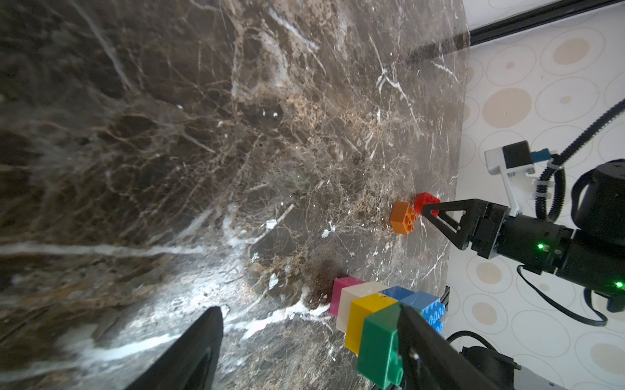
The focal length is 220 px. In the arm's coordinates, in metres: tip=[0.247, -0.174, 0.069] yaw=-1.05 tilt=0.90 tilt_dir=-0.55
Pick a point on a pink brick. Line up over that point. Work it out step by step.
Pink brick: at (343, 282)
Where the gripper would land: (237, 275)
Offset right in the image ≈ 0.102 m
Offset up in the image ≈ -0.037 m
Image right, in the arm's axes = (cos(yaw), sin(yaw)) = (cos(-1.05), sin(-1.05)) = (0.498, -0.867)
Image up, in the arm's axes = (-sin(yaw), cos(yaw)) = (0.867, 0.498)
Move = offset right × image right + offset up × image up = 0.102 × (0.498, -0.867) + (-0.037) × (0.867, 0.498) = (0.019, -0.107) m
Target = tip + move = (0.247, -0.174) + (0.019, -0.107) = (0.266, -0.281) m
Distance to move = √(0.019² + (-0.107)²) = 0.109 m
Lined up before the move (within 0.02 m)? 0.109 ≥ 0.02, so no
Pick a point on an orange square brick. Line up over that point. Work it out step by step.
Orange square brick: at (402, 215)
Where the gripper would land: (237, 275)
Offset right in the image ≈ 0.232 m
Offset up in the image ≈ 0.006 m
Image right, in the arm's axes = (cos(yaw), sin(yaw)) = (cos(-1.05), sin(-1.05)) = (0.498, -0.867)
Image up, in the arm's axes = (-sin(yaw), cos(yaw)) = (0.867, 0.498)
Move = offset right × image right + offset up × image up = 0.232 × (0.498, -0.867) + 0.006 × (0.867, 0.498) = (0.121, -0.198) m
Target = tip + move = (0.247, -0.174) + (0.121, -0.198) = (0.368, -0.372) m
Distance to move = √(0.121² + (-0.198)²) = 0.232 m
Lined up before the move (within 0.02 m)? 0.232 ≥ 0.02, so no
